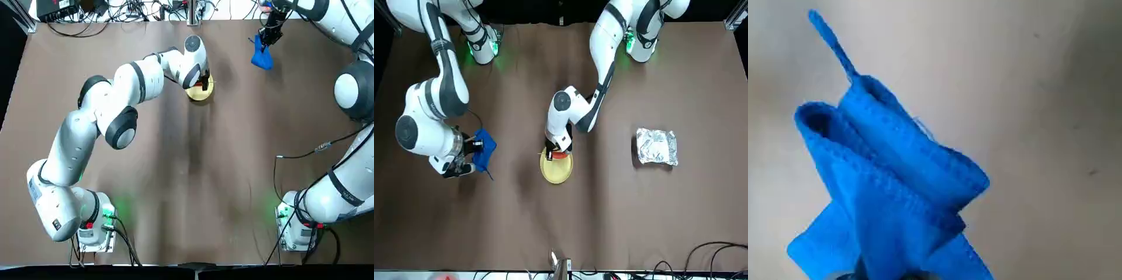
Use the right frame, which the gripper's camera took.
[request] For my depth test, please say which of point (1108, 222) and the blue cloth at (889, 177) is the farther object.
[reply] It would be point (1108, 222).
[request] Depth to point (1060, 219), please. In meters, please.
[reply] It's roughly 0.392 meters from the lens.
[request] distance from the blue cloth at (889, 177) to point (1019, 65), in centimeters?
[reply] Somewhere around 26.5 centimeters.
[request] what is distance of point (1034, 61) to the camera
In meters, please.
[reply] Maybe 0.340 meters.
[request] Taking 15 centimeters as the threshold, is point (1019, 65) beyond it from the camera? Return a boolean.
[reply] true
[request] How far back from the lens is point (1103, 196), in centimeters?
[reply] It's about 37.6 centimeters away.
